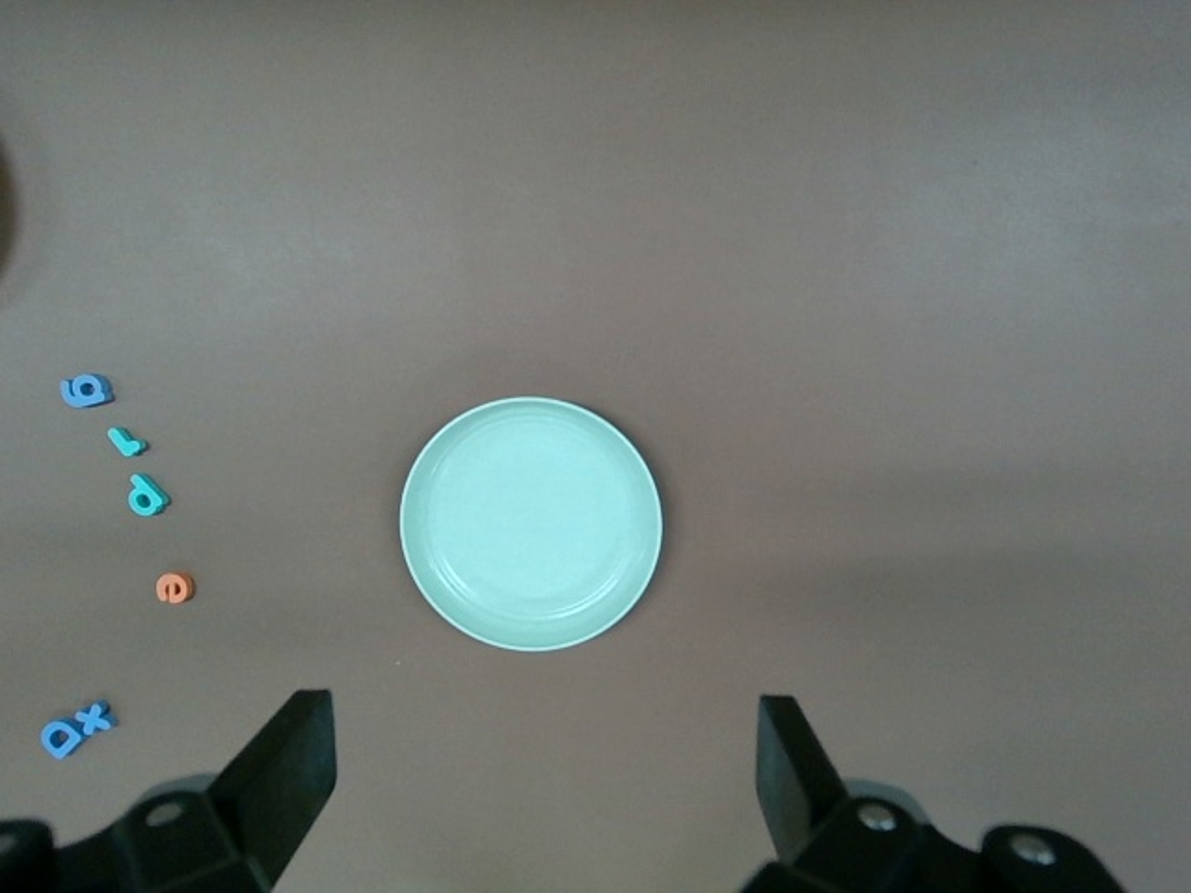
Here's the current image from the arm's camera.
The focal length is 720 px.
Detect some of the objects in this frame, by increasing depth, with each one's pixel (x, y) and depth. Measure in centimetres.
- blue plastic letter: [82, 389]; 55.9 cm
- blue plastic letter: [121, 438]; 56.1 cm
- mint green plate: [527, 523]; 56.4 cm
- blue plastic letter: [147, 499]; 57.7 cm
- blue plastic letter: [95, 719]; 59.9 cm
- blue plastic letter: [73, 739]; 60.5 cm

